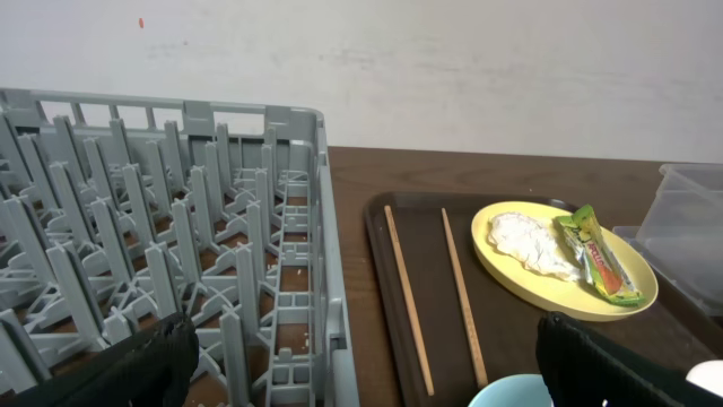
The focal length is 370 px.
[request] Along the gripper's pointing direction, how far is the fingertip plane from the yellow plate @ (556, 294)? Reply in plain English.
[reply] Moving straight along its axis, the tool tip reaches the level of the yellow plate @ (556, 294) after 20.8 cm.
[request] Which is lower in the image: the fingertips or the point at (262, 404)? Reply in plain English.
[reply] In the image, the point at (262, 404) appears lower than the fingertips.
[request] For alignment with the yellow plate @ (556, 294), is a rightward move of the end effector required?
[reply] Yes.
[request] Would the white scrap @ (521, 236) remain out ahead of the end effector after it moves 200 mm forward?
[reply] Yes.
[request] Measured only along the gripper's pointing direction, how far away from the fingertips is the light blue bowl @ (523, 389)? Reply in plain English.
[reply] The axial distance from the jaws to the light blue bowl @ (523, 389) is 7.6 cm.
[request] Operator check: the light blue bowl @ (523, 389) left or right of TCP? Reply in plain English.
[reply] In this image, the light blue bowl @ (523, 389) sits on the gripper's right.
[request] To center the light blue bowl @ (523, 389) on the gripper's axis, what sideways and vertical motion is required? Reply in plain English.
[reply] To line the gripper up with the light blue bowl @ (523, 389) in its own frame, it should move 9.5 cm right and 12.2 cm down.
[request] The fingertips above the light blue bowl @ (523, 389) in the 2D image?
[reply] Yes.
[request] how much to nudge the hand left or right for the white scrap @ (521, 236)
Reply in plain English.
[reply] To line the gripper up with the white scrap @ (521, 236), it needs to move 17.0 cm right.
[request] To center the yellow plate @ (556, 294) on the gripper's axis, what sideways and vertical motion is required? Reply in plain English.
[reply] The in-plane displacement from the gripper axis to the yellow plate @ (556, 294) amounts to 18.6 cm right and 16.1 cm down.
